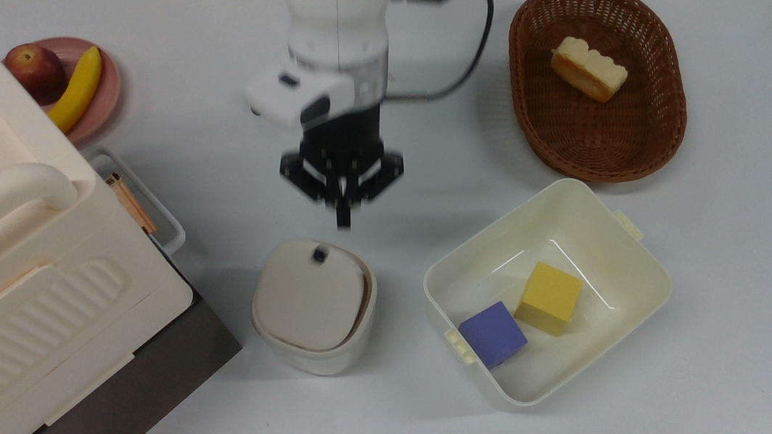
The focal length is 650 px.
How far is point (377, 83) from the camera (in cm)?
56.0
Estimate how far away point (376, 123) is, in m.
0.606
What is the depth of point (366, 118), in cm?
58.7
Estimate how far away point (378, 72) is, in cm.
55.2
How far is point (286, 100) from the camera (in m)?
0.522
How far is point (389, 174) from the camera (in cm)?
65.4
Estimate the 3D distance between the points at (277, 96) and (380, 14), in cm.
10.6
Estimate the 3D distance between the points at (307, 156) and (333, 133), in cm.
6.1
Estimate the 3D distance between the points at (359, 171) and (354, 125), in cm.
7.0
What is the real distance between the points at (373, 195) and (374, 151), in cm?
5.8
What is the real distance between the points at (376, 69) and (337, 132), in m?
0.072
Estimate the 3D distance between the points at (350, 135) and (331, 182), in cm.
7.9
